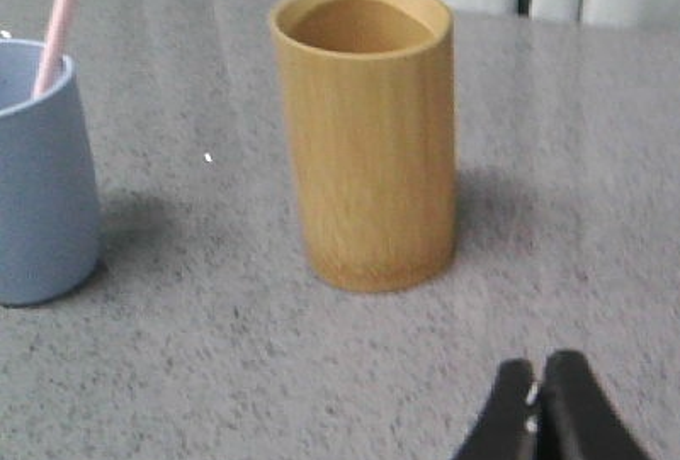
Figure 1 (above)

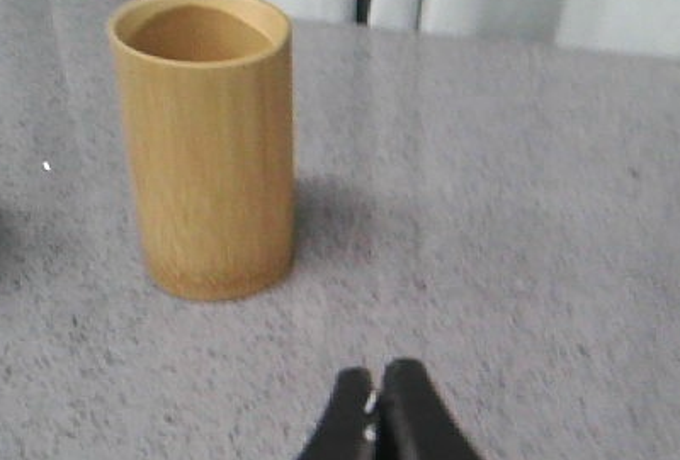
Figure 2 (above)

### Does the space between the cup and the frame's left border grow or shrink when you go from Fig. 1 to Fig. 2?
Shrink

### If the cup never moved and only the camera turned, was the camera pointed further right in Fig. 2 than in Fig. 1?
Yes

